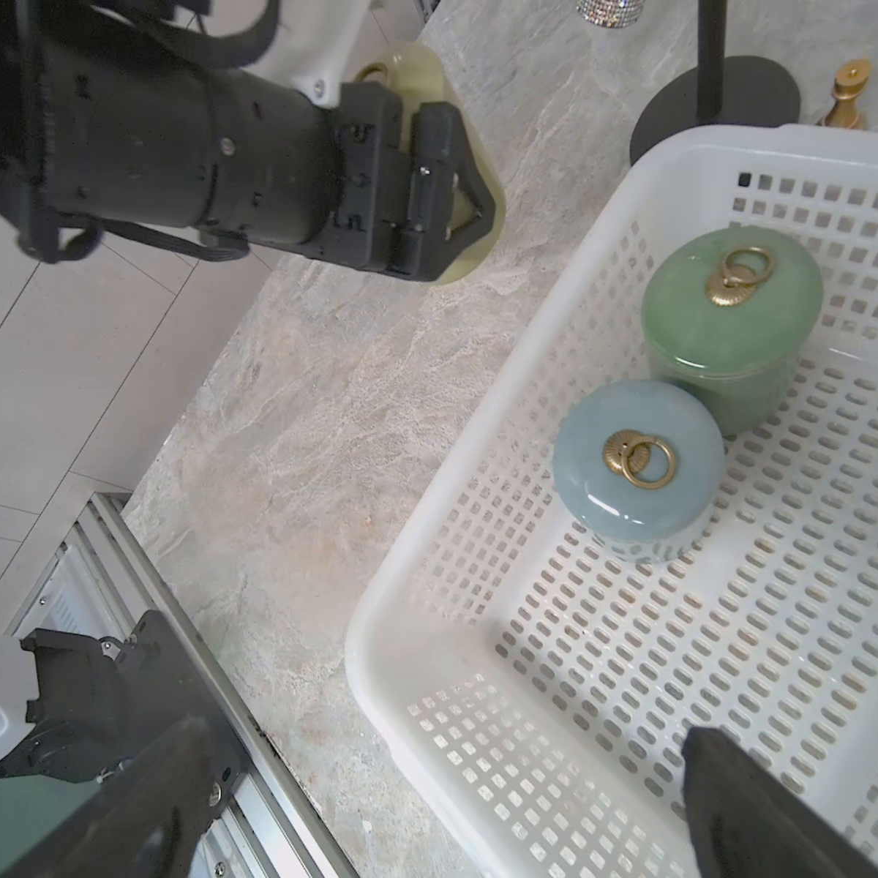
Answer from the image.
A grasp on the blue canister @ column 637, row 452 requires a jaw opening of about 8.2 centimetres.
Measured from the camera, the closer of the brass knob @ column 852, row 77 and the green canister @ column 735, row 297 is the green canister.
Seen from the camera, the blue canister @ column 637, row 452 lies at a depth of 24.3 centimetres.
